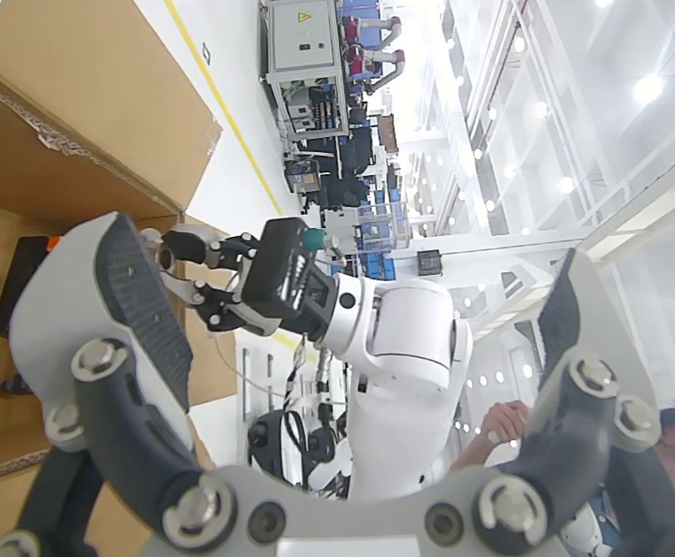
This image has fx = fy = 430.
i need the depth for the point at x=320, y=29 413 cm
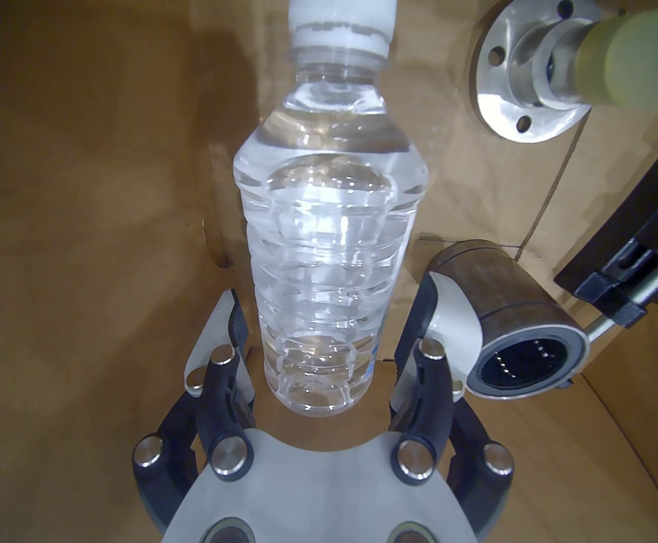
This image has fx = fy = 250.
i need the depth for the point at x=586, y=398 17 cm
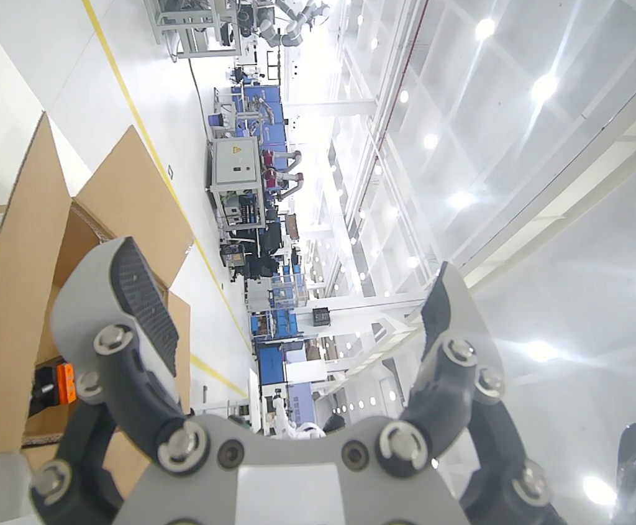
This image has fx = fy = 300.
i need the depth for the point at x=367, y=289 741 cm
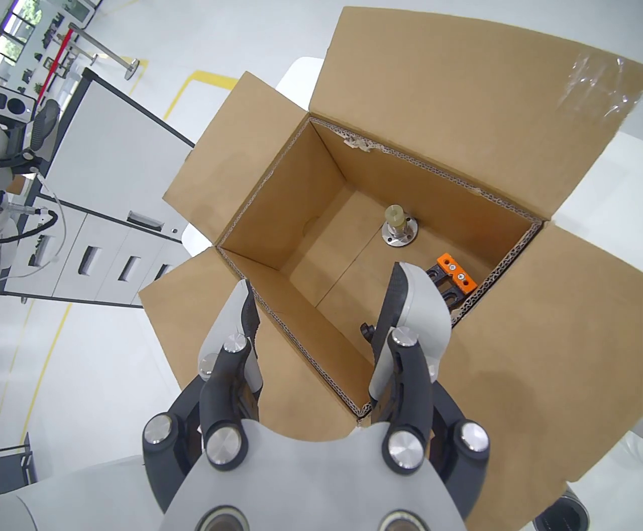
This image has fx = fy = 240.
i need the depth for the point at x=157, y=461 6 cm
